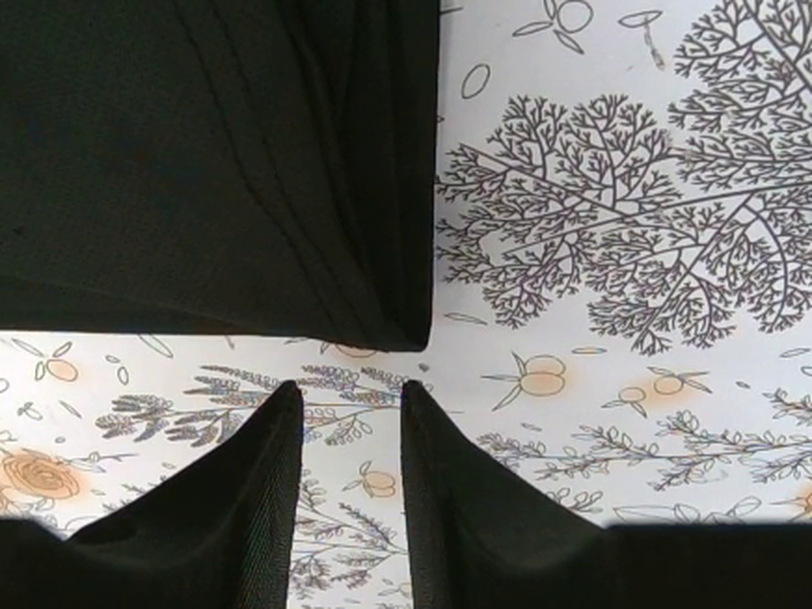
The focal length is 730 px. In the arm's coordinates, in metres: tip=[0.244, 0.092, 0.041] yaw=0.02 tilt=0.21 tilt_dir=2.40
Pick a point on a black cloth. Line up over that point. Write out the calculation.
Black cloth: pixel (84, 88)
Spot straight below the gripper: (372, 293)
Gap right in the picture ≈ -0.046 m
Gap up in the picture ≈ 0.060 m
Picture right, in the arm's axes = (cos(yaw), sin(yaw)) = (cos(0.02), sin(0.02)) = (1.000, 0.020)
Picture up, in the arm's axes = (-sin(yaw), cos(yaw)) = (-0.020, 1.000)
Move = gap right · picture right + gap up · picture up = -0.046 · (1.000, 0.020) + 0.060 · (-0.020, 1.000) = (-0.047, 0.059) m
New position = tip + move = (0.244, 0.092) + (-0.047, 0.059) = (0.197, 0.151) m
Length of the move = √((-0.047)² + 0.059²) = 0.075 m
Lined up to begin with (within 0.02 m)? 0.075 ≥ 0.02, so no
